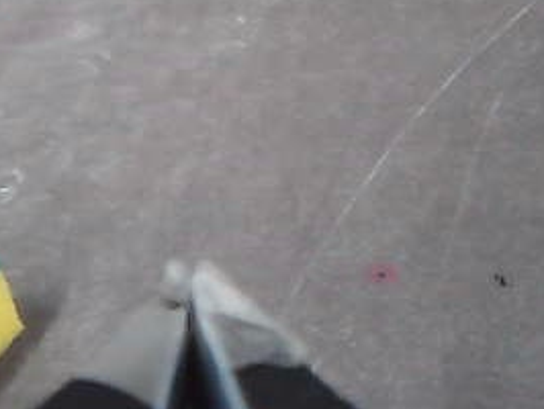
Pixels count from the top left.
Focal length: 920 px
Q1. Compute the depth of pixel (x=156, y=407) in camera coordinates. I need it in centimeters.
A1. 9.4 cm from the camera.

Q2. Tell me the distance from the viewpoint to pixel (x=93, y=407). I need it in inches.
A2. Looks like 3.6 in.

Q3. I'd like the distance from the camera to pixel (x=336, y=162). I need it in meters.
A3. I'd estimate 0.369 m.

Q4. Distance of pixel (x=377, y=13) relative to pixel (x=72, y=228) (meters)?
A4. I'd say 0.201 m.

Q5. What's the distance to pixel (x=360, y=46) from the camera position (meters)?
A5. Around 0.439 m.

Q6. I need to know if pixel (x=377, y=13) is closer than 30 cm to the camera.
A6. No.

